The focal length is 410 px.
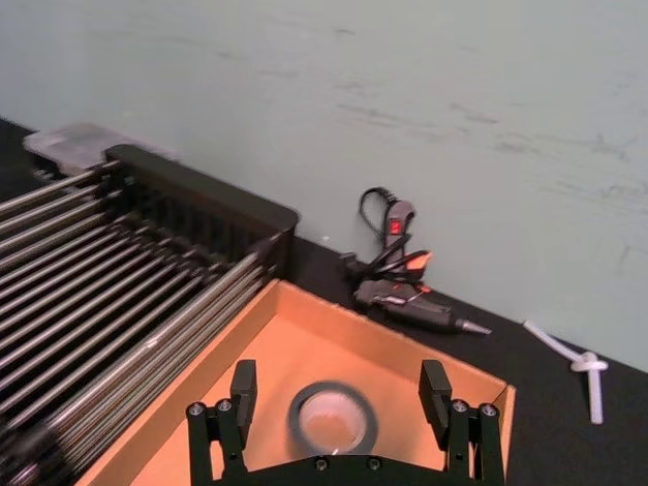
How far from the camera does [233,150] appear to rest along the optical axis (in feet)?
1.502

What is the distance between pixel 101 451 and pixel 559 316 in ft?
1.227

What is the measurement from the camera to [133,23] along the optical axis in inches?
17.21

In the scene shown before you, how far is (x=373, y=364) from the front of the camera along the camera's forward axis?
1.093 feet

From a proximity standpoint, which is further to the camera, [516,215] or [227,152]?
[227,152]

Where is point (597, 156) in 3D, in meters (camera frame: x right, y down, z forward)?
(0.201, -0.063, 0.296)

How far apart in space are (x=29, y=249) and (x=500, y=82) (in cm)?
41.3

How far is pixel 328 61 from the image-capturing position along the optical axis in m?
0.357

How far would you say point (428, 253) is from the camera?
37.5cm

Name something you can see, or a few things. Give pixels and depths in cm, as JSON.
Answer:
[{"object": "silver tape", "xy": [332, 418], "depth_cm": 28.9}]

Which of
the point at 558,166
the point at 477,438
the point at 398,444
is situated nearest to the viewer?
the point at 477,438

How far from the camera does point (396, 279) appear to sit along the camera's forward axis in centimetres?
36.5

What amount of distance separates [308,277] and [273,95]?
0.183 metres

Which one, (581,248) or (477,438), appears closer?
(477,438)

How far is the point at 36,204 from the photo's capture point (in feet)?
1.177

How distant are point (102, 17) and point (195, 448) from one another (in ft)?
1.613

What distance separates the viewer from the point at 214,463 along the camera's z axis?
0.255 metres

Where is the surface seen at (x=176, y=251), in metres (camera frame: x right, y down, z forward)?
(-0.146, 0.009, 0.403)
